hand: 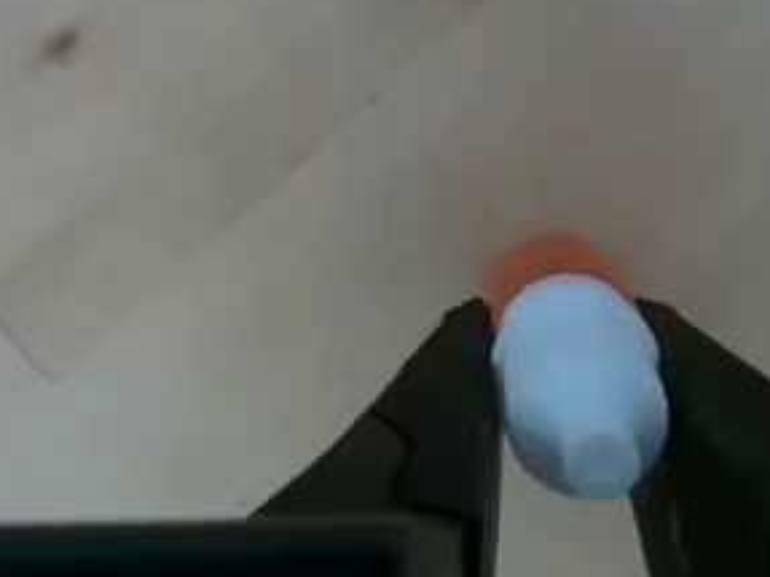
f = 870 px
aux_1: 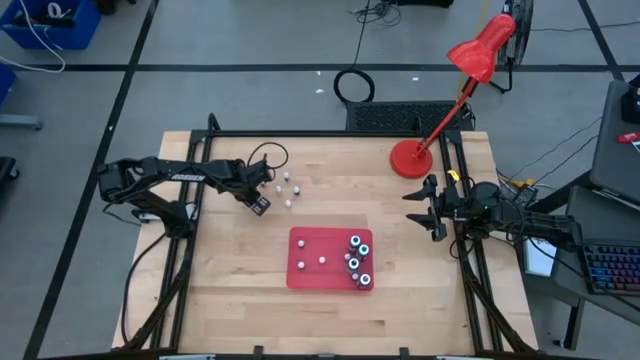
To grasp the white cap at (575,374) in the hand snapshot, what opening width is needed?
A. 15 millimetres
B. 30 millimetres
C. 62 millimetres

A.

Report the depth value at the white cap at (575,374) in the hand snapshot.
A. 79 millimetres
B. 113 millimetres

A.

